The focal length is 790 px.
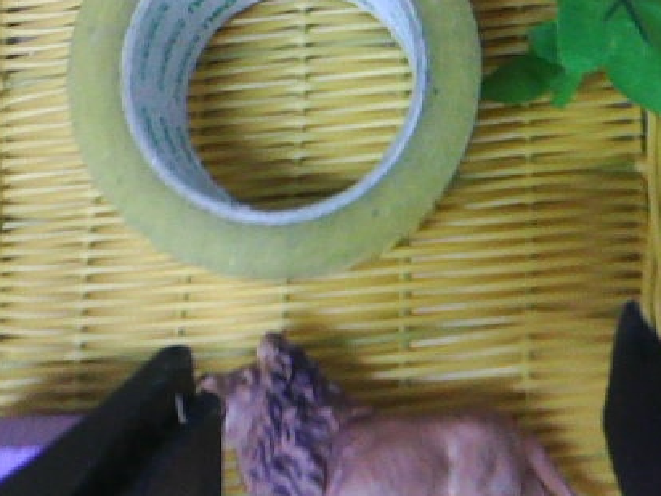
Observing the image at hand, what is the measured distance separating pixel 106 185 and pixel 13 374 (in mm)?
92

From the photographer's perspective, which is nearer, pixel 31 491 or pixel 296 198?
pixel 31 491

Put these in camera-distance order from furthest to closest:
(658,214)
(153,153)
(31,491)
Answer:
(658,214) > (153,153) > (31,491)

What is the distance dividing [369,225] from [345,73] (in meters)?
0.075

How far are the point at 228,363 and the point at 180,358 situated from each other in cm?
15.0

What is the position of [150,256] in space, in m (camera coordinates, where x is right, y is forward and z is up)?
(-0.059, 0.266, -0.002)

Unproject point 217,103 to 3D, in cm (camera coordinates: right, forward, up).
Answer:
(-3.8, 26.5, 4.8)

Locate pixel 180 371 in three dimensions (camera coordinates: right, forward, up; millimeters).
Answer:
(-19, 107, -16)

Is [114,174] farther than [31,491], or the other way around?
[114,174]

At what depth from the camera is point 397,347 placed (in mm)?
250

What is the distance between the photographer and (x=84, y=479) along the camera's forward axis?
8.4 cm

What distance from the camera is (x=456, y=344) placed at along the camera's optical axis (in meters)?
0.247

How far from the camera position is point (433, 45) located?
205mm

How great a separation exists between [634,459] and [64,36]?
0.237 metres

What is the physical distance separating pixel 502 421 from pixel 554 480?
0.021 m

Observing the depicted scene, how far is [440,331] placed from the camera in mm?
248

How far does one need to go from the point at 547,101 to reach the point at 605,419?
5.99 inches

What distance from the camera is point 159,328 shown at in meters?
0.263

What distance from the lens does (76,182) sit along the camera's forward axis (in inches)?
10.76

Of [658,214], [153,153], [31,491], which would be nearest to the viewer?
[31,491]

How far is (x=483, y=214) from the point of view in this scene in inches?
9.77

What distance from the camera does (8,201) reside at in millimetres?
278

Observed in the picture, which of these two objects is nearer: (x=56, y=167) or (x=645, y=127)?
(x=645, y=127)
